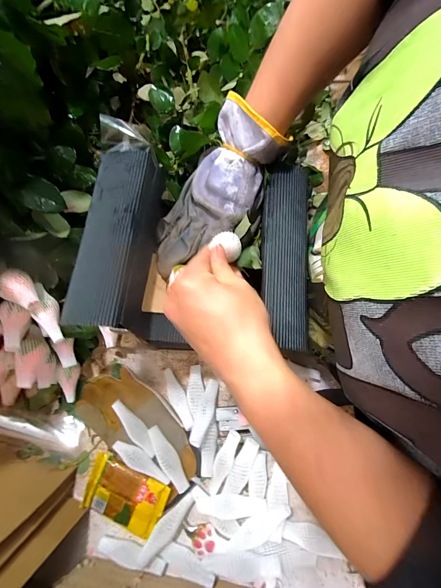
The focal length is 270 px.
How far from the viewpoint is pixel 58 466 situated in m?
0.40

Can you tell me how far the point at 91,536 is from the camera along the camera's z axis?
383 mm

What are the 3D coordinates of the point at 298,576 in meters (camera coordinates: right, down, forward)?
(0.100, 0.362, 0.362)

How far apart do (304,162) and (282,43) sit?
0.30 metres

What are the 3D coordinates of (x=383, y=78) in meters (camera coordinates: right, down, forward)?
(0.095, -0.126, 0.157)

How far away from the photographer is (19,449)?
0.41m

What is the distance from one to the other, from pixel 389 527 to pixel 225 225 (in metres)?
0.28

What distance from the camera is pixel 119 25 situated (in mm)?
400

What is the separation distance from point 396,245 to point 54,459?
50.6 cm

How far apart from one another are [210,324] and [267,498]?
1.009ft

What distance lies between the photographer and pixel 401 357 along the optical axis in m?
0.14

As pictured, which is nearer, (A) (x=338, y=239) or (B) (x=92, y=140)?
(A) (x=338, y=239)

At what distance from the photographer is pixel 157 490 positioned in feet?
1.23

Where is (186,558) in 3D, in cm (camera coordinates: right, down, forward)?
(-4.4, 34.1, 36.4)

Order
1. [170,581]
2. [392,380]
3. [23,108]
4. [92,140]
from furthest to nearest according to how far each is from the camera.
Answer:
[92,140] → [170,581] → [23,108] → [392,380]

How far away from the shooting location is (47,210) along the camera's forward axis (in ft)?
1.13

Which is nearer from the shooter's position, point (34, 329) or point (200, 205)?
point (200, 205)

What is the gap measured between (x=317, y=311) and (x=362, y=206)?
0.19 m

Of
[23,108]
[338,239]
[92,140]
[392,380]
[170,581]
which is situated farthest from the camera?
[92,140]

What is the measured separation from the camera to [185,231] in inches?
13.12

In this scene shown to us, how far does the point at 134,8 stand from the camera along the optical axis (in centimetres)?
57.9

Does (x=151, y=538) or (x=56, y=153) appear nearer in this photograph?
(x=151, y=538)

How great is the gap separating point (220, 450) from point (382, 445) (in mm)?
255
